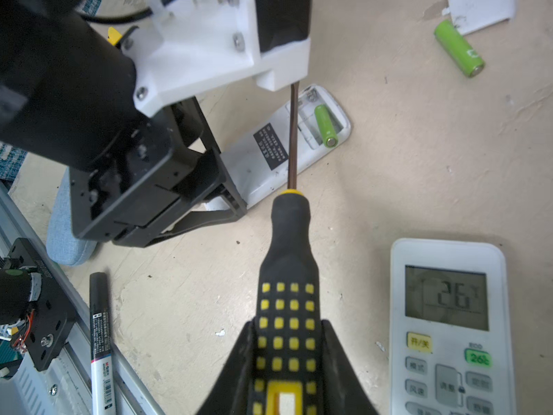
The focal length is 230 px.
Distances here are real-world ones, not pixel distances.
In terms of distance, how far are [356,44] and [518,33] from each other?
10.5 cm

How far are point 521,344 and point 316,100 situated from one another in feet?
0.635

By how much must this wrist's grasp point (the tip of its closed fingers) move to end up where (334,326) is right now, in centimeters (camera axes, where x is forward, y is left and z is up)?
(6.5, -3.7, -2.7)

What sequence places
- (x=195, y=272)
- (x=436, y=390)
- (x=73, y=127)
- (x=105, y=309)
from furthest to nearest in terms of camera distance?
(x=105, y=309)
(x=195, y=272)
(x=436, y=390)
(x=73, y=127)

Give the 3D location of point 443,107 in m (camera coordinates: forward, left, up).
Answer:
(0.156, -0.116, 0.065)

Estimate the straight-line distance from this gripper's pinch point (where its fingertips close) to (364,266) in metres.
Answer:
0.086

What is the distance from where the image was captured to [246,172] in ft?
0.625

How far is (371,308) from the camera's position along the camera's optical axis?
152mm

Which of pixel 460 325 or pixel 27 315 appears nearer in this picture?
pixel 460 325

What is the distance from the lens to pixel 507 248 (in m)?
0.127

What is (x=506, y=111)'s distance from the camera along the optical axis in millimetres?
139

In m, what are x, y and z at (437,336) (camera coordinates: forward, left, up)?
(0.122, -0.086, -0.064)

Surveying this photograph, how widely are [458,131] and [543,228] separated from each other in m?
0.069

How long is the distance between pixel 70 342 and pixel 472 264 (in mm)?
395

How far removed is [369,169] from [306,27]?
0.316ft

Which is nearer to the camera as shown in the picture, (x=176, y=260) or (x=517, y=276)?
(x=517, y=276)

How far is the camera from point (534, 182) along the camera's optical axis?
0.127 m

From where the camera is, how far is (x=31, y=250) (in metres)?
0.352

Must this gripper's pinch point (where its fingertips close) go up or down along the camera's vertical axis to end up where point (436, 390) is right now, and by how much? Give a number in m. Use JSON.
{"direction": "down", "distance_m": 0.039}

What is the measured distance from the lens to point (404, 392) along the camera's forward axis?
123mm

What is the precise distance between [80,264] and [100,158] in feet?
0.790

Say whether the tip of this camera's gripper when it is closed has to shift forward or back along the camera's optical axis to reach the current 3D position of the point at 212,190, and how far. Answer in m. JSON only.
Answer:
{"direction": "forward", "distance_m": 0.037}

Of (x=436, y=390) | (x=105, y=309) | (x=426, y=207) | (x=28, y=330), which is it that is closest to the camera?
(x=436, y=390)

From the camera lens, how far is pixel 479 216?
0.136m

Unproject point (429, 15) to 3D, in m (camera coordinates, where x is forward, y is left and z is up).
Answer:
(0.172, -0.117, 0.137)

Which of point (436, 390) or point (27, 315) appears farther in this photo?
point (27, 315)

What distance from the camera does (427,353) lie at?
0.122m
